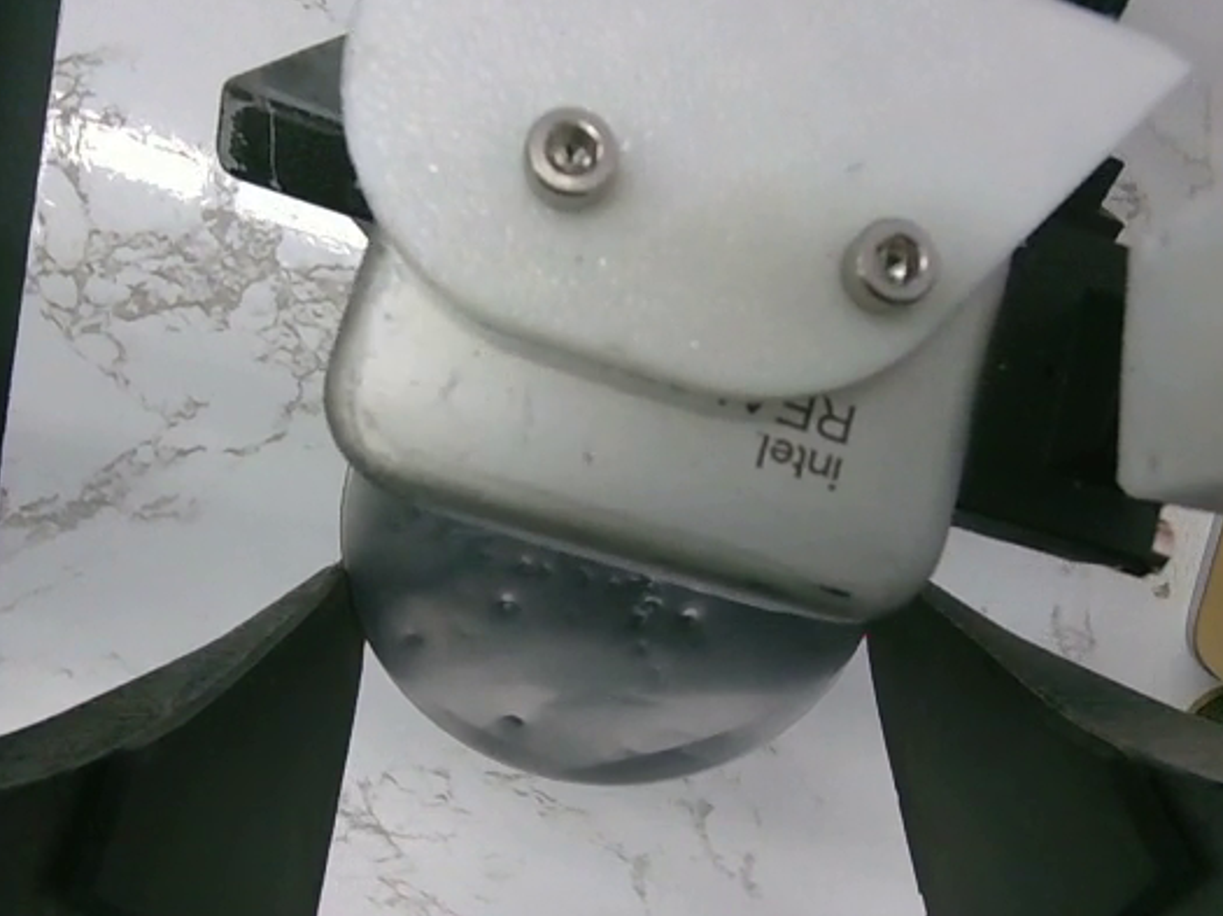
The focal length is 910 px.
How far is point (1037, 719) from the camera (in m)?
0.090
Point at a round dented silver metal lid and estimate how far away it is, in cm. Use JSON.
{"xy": [578, 670], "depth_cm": 14.3}
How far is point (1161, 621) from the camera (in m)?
0.254
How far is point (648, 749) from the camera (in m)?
0.147
